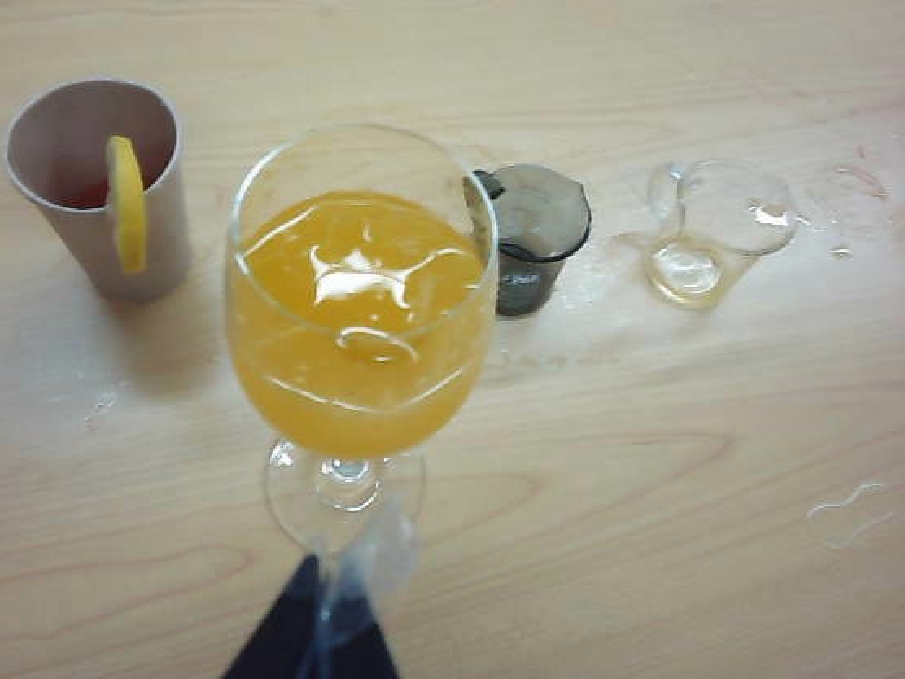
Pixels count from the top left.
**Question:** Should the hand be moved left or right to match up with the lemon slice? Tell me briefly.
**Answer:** I'd say left.

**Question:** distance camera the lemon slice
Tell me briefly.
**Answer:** 271 millimeters.

